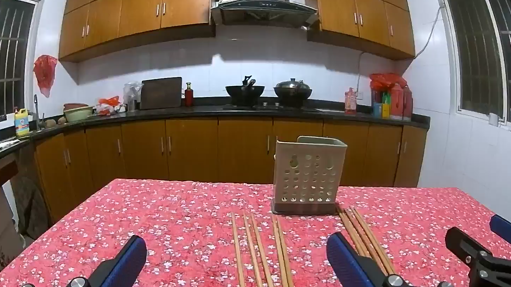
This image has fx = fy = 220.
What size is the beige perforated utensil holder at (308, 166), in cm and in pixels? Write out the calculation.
Physical size ≈ 15.8 cm
Opposite edges: (306, 214), (312, 136)
Size in pixels = √((312 - 306)² + (214 - 136)²) = 78 px
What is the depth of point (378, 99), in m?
1.819
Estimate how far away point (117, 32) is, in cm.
140.3
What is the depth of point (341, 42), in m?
1.649
